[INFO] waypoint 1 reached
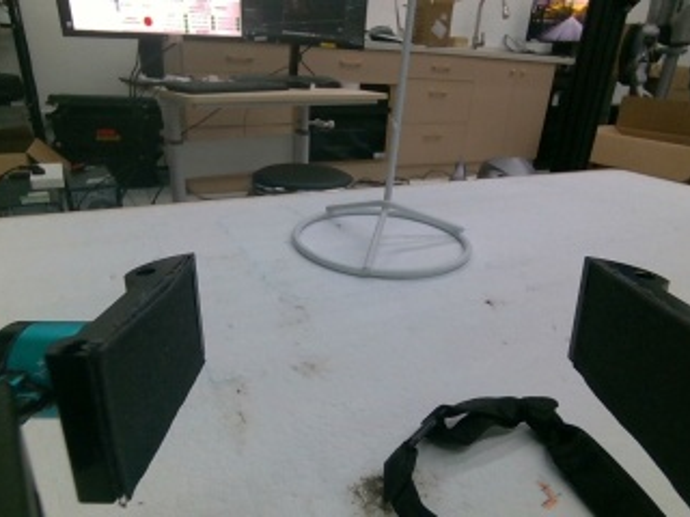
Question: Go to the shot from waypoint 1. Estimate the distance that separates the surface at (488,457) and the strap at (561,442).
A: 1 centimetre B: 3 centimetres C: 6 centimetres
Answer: B

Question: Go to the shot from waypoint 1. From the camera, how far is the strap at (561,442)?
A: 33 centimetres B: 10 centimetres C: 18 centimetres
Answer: C

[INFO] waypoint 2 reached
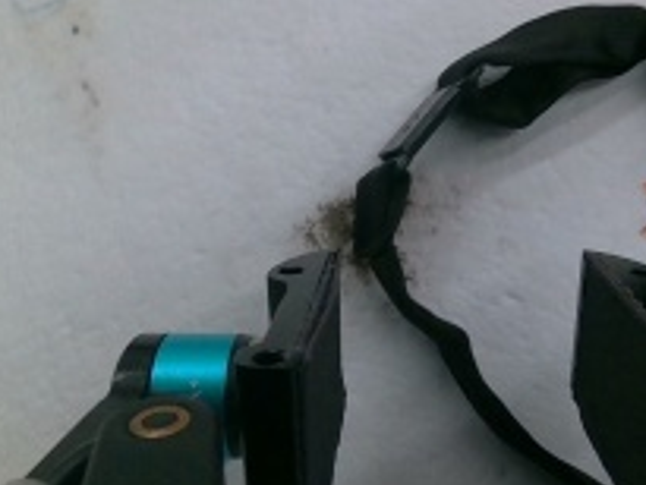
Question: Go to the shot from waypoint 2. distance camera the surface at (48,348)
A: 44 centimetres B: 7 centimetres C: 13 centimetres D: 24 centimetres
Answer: C

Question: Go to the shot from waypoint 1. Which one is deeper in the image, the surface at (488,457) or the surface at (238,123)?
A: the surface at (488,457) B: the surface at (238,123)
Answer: B

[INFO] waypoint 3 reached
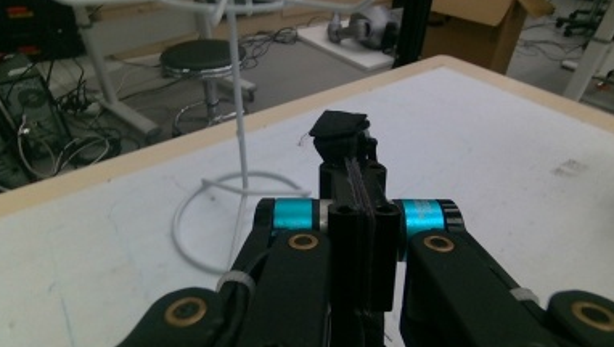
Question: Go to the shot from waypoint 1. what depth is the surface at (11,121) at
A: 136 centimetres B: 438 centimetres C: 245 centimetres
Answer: C

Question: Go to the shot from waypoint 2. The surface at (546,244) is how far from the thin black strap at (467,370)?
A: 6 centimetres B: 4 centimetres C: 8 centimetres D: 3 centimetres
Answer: D

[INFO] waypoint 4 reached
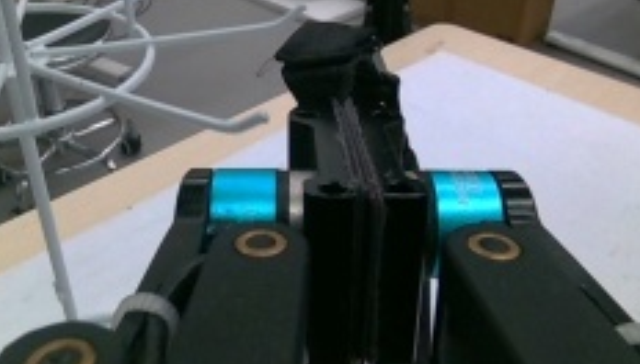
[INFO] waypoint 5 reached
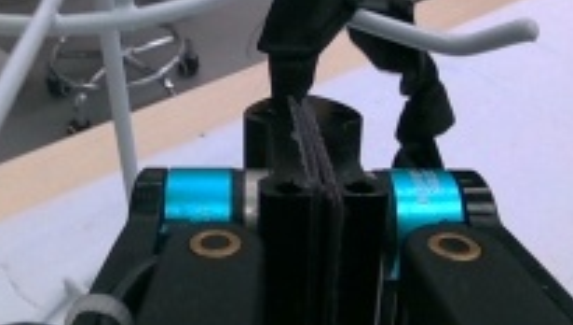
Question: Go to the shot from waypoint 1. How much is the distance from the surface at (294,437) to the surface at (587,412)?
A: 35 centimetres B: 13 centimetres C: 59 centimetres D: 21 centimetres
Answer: B

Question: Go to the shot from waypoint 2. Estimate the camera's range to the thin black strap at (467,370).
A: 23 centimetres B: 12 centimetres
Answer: B

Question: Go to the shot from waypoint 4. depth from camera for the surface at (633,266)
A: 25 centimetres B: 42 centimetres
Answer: B

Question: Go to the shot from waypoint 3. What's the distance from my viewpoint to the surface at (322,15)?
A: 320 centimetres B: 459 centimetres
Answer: A

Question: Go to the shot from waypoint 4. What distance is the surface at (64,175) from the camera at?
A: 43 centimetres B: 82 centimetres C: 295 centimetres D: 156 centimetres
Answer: D

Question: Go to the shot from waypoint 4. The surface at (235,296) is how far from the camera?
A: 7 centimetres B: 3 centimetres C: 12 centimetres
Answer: A

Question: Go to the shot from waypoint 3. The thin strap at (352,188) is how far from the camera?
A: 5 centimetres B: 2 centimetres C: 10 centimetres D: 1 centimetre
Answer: C

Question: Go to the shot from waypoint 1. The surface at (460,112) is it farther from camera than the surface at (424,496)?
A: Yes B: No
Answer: A

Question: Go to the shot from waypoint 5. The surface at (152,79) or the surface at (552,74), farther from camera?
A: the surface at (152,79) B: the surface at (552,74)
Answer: A

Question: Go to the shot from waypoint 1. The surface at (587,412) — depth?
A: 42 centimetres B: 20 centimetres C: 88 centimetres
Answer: B

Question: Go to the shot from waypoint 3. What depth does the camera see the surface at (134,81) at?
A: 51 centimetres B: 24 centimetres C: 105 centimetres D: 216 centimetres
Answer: D

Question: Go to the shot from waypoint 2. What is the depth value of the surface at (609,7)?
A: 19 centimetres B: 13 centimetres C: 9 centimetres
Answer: B

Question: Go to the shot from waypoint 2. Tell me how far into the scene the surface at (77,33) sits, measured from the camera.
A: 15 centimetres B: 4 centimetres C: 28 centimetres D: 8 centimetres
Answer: A

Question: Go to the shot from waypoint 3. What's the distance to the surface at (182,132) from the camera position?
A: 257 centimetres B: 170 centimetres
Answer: B

